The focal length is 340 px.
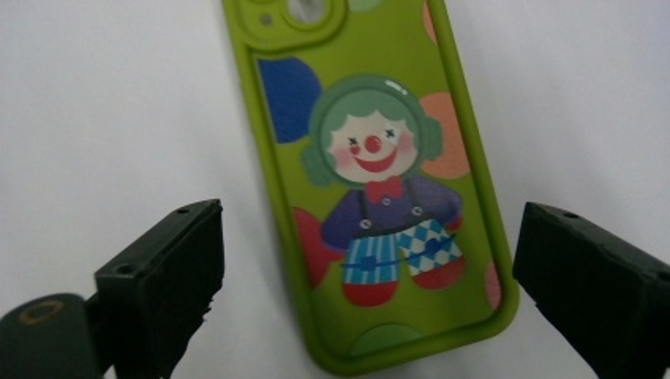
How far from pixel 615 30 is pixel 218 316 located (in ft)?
0.611

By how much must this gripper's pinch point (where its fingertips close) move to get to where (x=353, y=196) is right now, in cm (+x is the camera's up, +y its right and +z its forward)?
(0.4, -0.3, 0.3)

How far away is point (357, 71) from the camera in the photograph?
0.118 m

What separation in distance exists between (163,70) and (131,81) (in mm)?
12

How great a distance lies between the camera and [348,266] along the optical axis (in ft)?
0.376

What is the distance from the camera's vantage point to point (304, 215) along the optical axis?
11.5cm

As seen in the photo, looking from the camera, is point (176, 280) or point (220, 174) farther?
point (220, 174)

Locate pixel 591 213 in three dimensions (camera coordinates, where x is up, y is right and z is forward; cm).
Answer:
(-0.9, 9.7, 12.9)

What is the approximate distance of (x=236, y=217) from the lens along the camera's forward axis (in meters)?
0.123

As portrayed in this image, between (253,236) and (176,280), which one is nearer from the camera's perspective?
(176,280)

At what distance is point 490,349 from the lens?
12.2cm

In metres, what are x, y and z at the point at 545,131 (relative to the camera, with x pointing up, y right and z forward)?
(0.022, 0.080, 0.130)

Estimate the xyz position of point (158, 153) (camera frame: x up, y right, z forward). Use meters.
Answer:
(0.013, -0.063, 0.122)

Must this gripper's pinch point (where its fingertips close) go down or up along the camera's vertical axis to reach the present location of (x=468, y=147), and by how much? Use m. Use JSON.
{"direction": "up", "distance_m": 0.021}

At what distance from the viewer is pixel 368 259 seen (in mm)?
115

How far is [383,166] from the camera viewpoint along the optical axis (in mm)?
117

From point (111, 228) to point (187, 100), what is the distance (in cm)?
5.3

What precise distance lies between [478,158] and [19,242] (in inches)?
6.35

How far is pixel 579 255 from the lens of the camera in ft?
0.228

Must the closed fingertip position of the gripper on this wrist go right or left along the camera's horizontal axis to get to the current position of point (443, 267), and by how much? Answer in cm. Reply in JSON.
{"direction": "right", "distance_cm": 2.8}

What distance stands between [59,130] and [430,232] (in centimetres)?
13.5

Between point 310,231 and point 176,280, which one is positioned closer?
point 176,280

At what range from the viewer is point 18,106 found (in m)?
0.121

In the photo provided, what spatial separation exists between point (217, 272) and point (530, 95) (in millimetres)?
127

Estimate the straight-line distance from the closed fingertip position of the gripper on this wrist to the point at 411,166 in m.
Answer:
0.023
